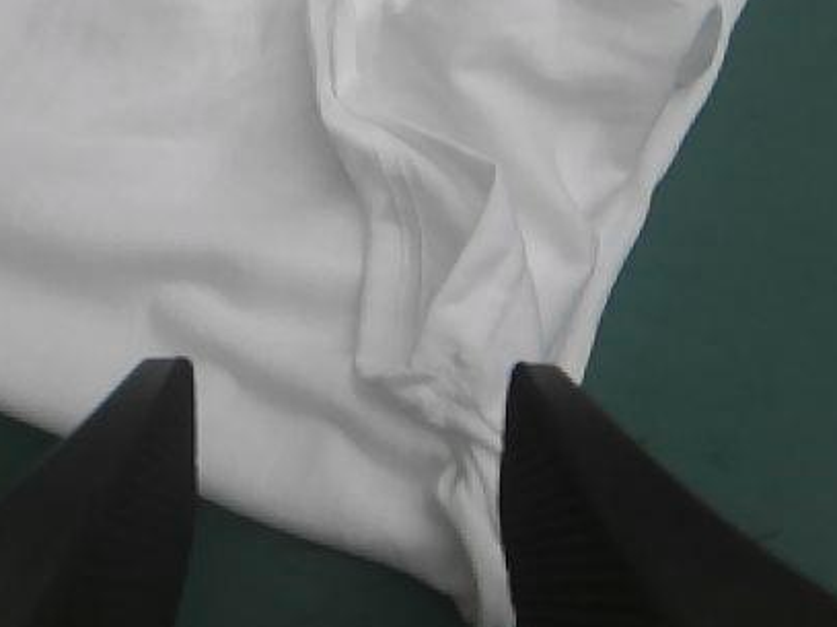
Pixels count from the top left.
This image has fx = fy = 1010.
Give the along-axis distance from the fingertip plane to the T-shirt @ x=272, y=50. About 9.1 inches.
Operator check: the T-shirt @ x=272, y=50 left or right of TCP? Left, no doubt.
